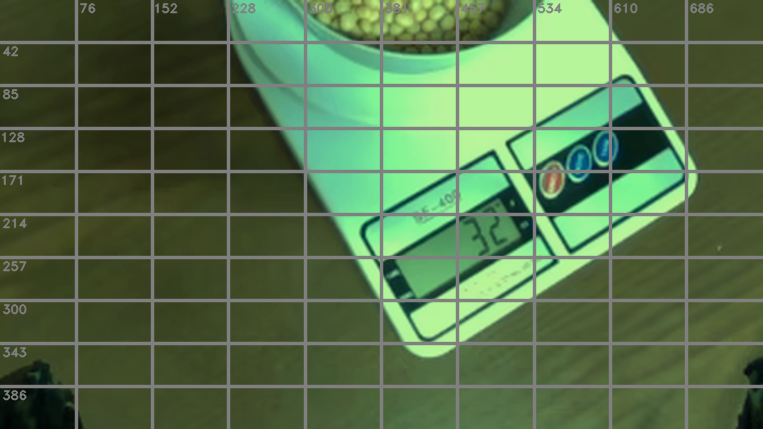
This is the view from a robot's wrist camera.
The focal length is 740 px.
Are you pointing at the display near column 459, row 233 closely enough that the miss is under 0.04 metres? no
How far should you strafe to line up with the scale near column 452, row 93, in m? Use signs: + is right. 0.017
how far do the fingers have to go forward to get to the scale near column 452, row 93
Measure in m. 0.223
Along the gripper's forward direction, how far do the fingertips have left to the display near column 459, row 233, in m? 0.192
